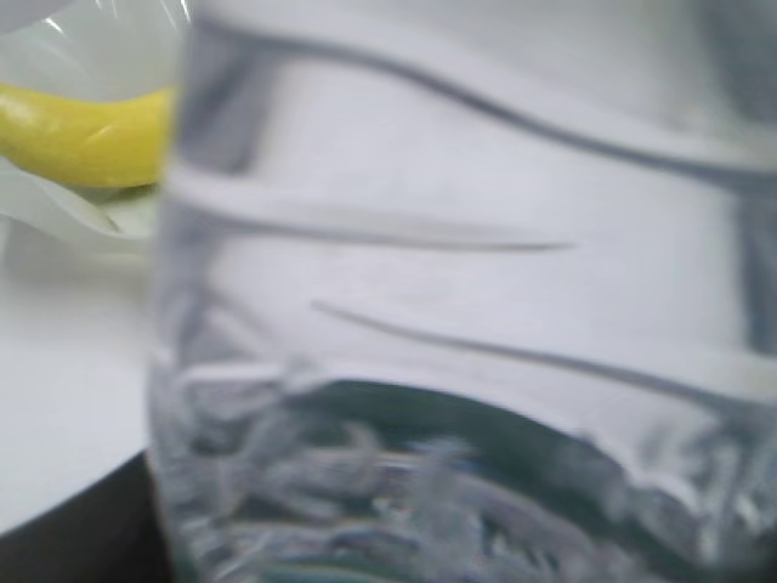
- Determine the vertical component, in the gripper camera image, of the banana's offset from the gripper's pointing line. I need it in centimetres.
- up: 3.9 cm
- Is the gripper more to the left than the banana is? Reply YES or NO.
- NO
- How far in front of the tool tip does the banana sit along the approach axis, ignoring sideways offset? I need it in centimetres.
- ~13.6 cm
